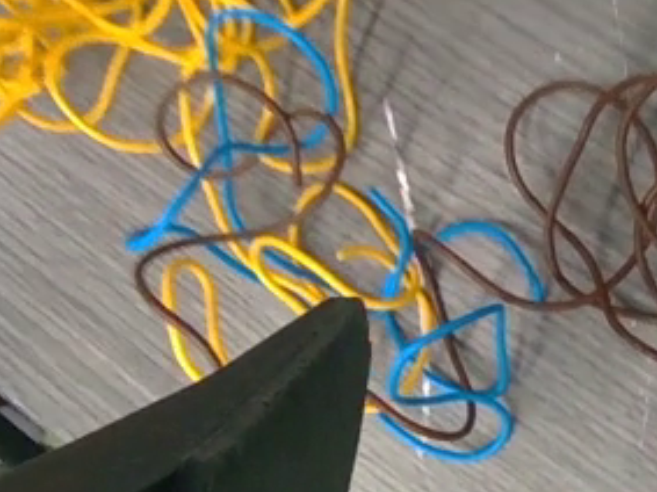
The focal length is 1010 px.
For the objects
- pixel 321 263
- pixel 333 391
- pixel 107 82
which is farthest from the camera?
pixel 107 82

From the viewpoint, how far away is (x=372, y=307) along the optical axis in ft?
0.761

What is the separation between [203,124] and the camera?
0.822 ft

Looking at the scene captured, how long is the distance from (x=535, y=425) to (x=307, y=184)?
7.5 centimetres

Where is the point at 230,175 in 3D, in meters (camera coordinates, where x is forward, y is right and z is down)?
(0.248, -0.021, -0.017)

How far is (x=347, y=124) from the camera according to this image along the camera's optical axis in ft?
0.755

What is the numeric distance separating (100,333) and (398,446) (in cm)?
8.6

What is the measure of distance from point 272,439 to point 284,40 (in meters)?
0.145

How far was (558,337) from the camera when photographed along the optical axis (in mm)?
211

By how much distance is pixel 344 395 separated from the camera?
138 mm

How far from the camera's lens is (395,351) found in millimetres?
232

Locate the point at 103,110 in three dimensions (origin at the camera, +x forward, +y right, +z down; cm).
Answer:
(26.5, -5.3, -3.4)

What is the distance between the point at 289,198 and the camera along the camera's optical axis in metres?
0.241

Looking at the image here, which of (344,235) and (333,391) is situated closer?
(333,391)

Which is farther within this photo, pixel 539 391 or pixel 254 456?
pixel 539 391

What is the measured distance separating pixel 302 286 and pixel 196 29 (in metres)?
0.064

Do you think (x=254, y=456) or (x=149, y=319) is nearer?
(x=254, y=456)

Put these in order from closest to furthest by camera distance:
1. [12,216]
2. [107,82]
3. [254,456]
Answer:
[254,456], [107,82], [12,216]

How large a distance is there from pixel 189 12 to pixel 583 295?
11.0 centimetres

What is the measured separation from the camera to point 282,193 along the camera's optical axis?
24.2 cm

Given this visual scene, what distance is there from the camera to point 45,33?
0.861 feet

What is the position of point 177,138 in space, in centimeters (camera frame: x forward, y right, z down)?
(25.6, -3.4, -2.6)

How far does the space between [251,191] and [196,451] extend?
155 millimetres
